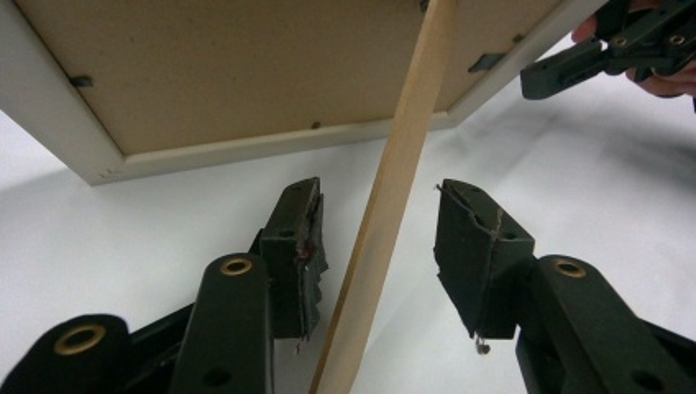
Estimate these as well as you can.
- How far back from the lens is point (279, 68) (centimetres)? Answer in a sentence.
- The image puts point (279, 68) at a depth of 15.8 cm.
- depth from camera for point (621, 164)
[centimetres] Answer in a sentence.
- Measured from the camera, point (621, 164) is 29.5 cm away.
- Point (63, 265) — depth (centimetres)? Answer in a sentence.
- The distance between the lens and point (63, 265) is 17.1 cm.
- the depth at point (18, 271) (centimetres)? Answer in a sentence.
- The camera's distance to point (18, 271) comes out to 16.6 cm.
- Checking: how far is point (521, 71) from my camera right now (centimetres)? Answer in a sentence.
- In this image, the depth of point (521, 71) is roughly 20.9 cm.
